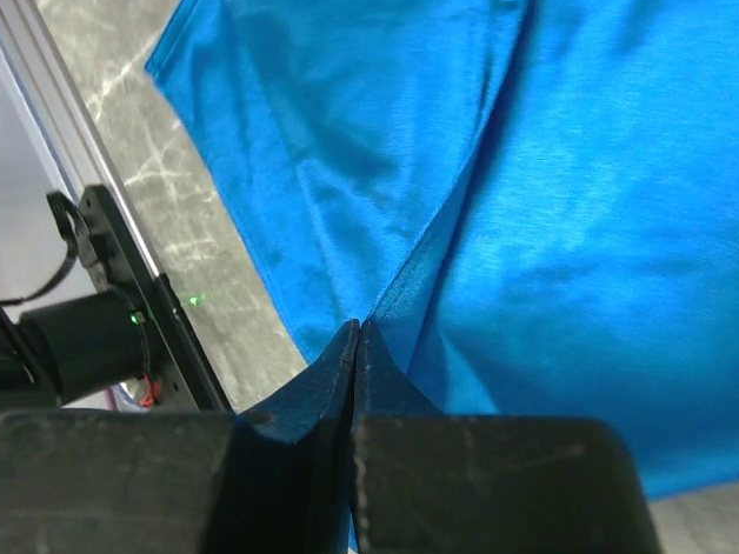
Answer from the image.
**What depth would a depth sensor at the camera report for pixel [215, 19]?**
I'd say 20.2 cm.

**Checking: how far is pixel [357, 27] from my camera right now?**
It's roughly 15.1 cm from the lens.

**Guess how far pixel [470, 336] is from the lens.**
That's 15.5 cm.

